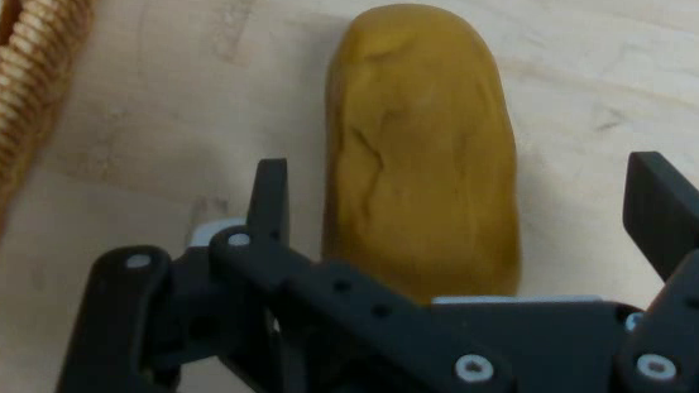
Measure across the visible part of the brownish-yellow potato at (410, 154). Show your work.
Physical size ≈ 4.6 cm
Endpoints: (326, 154), (516, 154)
Size in pixels = 516 - 326 = 190 px
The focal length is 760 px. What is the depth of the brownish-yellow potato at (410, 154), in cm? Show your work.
Distance from the camera = focal length * physical size / size in pixels = 760 * 4.6 / 190 = 18.4 cm
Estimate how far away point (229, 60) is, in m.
0.242
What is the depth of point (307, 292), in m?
0.114
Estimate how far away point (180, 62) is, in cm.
24.1
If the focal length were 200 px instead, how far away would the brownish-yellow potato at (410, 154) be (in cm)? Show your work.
Distance from the camera = focal length * physical size / size in pixels = 200 * 4.6 / 190 = 4.8 cm
